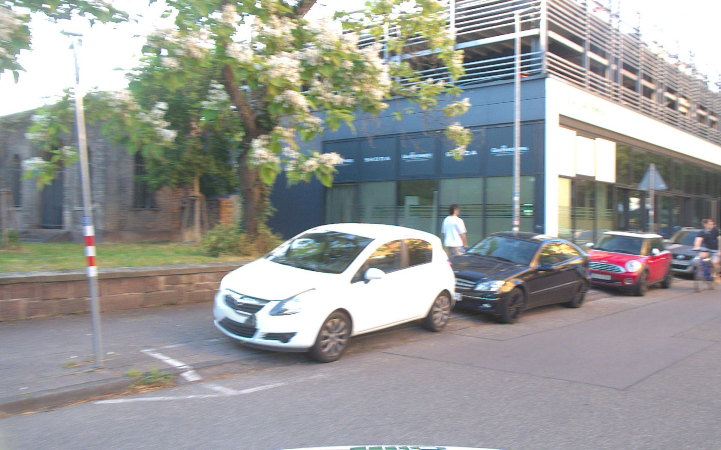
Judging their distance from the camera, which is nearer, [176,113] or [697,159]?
[176,113]

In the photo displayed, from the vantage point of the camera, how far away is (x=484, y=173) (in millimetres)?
19772

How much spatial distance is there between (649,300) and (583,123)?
854 cm

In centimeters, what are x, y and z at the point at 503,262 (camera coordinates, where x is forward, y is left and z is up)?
(1095, -247, -71)

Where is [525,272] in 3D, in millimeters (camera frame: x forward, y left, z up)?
(10827, -2835, -865)

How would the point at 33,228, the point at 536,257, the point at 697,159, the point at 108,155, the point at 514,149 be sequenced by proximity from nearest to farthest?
the point at 536,257
the point at 514,149
the point at 108,155
the point at 33,228
the point at 697,159

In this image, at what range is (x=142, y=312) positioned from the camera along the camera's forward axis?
9.16 m

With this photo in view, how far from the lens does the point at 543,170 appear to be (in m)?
18.6

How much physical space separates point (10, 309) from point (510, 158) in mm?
14868

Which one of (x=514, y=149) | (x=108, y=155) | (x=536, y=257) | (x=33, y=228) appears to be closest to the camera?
(x=536, y=257)

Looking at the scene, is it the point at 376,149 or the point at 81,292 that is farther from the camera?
the point at 376,149

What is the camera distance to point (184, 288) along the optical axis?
10.1m

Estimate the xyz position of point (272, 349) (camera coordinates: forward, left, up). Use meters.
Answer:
(6.85, 1.06, -1.38)

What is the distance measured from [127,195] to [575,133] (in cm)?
1738

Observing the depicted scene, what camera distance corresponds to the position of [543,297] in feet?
38.1

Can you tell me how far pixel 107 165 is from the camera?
23916 millimetres

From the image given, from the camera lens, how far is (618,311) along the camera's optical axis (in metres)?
11.7

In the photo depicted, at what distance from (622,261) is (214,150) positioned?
15.3 m

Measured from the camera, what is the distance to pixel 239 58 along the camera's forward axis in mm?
6502

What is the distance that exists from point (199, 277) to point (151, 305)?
941 mm

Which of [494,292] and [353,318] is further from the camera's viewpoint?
[494,292]

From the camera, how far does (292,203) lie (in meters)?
25.3

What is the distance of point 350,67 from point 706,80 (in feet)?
100
